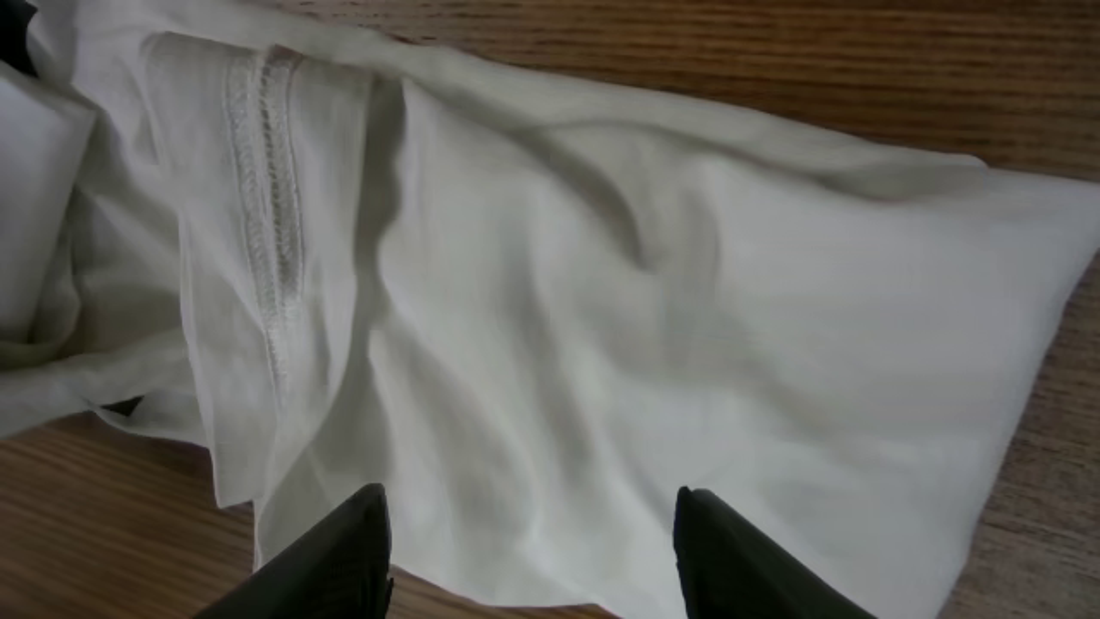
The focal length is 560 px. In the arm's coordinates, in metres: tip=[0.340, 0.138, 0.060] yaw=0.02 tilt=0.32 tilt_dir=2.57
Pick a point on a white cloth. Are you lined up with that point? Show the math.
White cloth: at (562, 294)
Where the gripper would land: (604, 382)
Offset right in the picture ≈ -0.012 m
Offset up in the picture ≈ 0.023 m
Picture right, in the arm's axes = (cos(yaw), sin(yaw)) = (cos(0.02), sin(0.02)) = (1.000, 0.020)
Picture up, in the arm's axes = (-sin(yaw), cos(yaw)) = (-0.020, 1.000)
Move = offset right × picture right + offset up × picture up = -0.012 × (1.000, 0.020) + 0.023 × (-0.020, 1.000) = (-0.012, 0.023) m
Goal = tip + move = (0.340, 0.138) + (-0.012, 0.023) = (0.328, 0.161) m
Distance to move = √((-0.012)² + 0.023²) = 0.026 m
Lined up (within 0.02 m)? 0.026 ≥ 0.02, so no
